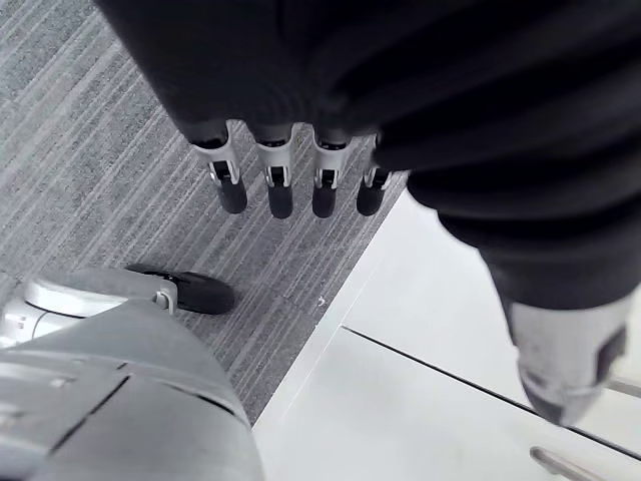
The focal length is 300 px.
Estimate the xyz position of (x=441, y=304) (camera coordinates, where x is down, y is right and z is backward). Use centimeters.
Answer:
(6.9, 14.1, -37.5)

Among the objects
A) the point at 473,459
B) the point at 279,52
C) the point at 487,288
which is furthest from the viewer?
the point at 487,288

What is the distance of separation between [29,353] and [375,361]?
1.247 feet

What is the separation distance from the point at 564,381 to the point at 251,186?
52.7 centimetres

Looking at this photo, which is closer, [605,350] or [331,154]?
[605,350]

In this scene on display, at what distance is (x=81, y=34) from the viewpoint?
467mm

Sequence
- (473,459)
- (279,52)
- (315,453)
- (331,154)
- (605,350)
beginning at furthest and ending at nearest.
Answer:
(315,453)
(473,459)
(331,154)
(605,350)
(279,52)

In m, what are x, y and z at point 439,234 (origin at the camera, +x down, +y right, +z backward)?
(-0.021, 0.174, -0.473)

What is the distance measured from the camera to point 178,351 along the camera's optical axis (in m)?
0.14

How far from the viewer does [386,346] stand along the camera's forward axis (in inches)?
16.48

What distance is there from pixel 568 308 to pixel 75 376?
0.14 metres

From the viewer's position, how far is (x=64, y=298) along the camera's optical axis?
224mm

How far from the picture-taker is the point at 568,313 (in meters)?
0.08

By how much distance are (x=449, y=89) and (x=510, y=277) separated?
4.8 centimetres

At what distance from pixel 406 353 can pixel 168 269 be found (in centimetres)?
40.4

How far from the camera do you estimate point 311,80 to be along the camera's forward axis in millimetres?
65

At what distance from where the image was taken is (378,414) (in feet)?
1.16

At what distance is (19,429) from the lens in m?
0.06

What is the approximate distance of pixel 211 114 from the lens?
0.08m

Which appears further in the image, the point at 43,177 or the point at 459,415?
the point at 43,177

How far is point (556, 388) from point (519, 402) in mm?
159

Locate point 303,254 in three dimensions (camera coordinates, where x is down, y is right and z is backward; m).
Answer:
(0.011, -0.048, -0.594)

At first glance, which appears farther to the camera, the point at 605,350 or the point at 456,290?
the point at 456,290
